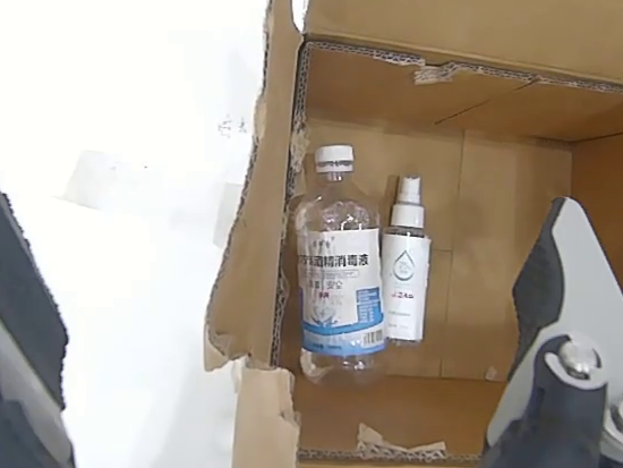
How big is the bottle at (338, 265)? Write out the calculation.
Physical span: about 17.5 cm
Opposite edges: (332, 145), (344, 377)
Span in the image = sqrt((344 - 332)^2 + (377 - 145)^2) = 232 px
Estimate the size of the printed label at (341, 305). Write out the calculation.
Physical span: about 9.0 cm
Opposite edges: (338, 231), (344, 356)
Span in the image = sqrt((344 - 338)^2 + (356 - 231)^2) = 125 px
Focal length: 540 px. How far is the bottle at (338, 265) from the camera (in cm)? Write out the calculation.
Depth = focal length * physical span / span in the image = 540 * 17.5 / 232 = 40.7 cm
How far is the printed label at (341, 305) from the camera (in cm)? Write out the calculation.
Depth = focal length * physical span / span in the image = 540 * 9.0 / 125 = 38.9 cm
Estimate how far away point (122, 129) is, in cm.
44.6
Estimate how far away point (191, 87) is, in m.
0.46
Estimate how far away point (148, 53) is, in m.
0.45
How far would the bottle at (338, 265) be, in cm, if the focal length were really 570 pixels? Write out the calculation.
Depth = focal length * physical span / span in the image = 570 * 17.5 / 232 = 43.0 cm
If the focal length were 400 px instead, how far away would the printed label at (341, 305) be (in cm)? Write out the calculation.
Depth = focal length * physical span / span in the image = 400 * 9.0 / 125 = 28.8 cm
